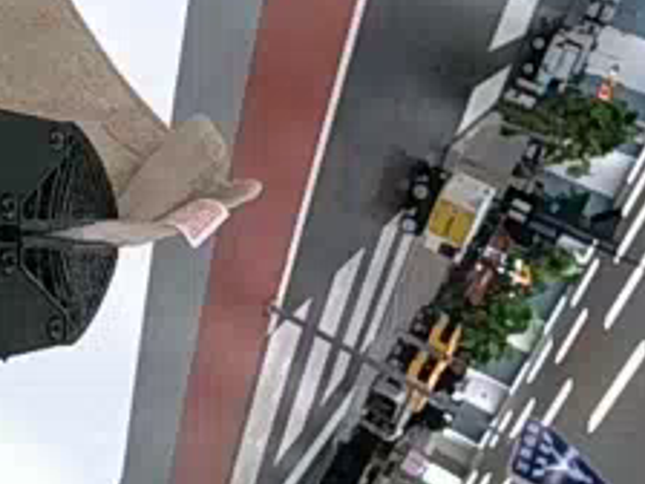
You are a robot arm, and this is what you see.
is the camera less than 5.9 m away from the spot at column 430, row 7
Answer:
yes
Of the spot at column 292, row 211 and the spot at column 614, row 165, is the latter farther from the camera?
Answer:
yes
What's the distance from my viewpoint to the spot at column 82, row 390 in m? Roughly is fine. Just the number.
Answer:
0.7
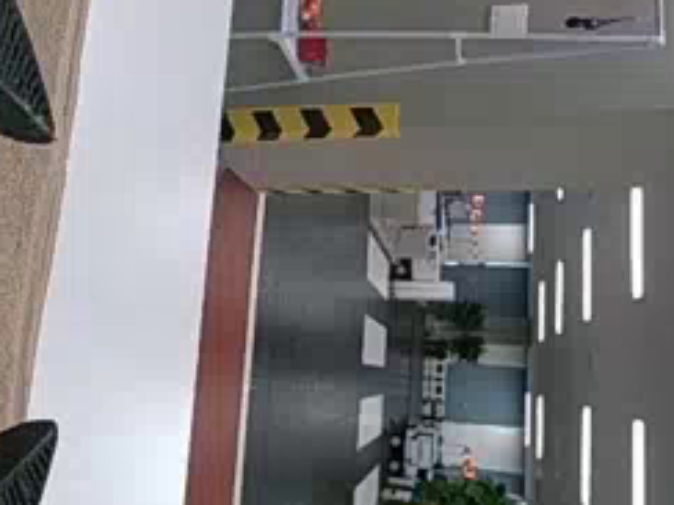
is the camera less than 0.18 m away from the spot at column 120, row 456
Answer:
no
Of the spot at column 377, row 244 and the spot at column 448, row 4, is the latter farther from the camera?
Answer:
no
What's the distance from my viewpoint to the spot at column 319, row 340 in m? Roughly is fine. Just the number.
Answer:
4.7
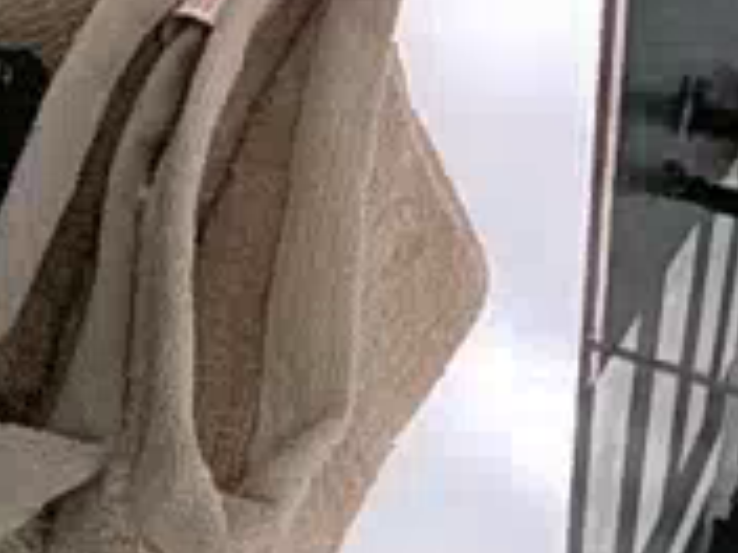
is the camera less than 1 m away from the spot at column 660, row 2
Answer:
no
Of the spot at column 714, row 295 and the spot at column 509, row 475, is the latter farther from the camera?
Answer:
no
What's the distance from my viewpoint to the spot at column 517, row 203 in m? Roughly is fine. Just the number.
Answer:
0.4
